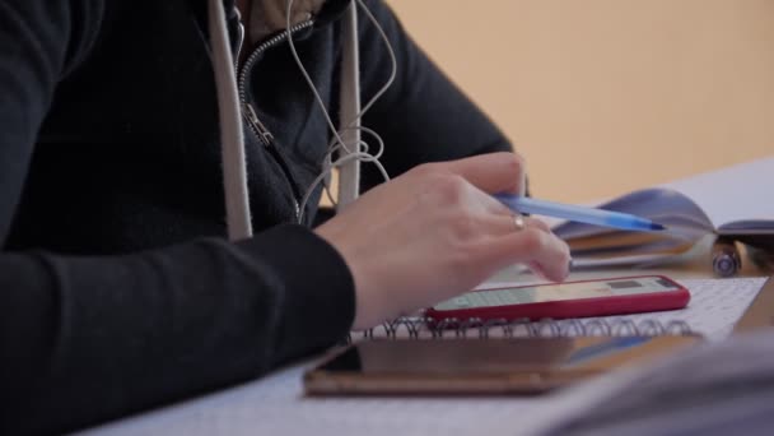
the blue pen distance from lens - 72.8 centimeters
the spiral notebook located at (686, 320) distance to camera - 64.0 centimeters
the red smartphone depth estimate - 67.5 centimeters
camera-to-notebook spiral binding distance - 64.4 centimeters
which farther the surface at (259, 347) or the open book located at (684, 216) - The open book located at (684, 216)
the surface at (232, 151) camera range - 73.1 centimeters
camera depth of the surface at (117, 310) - 53.7 centimeters
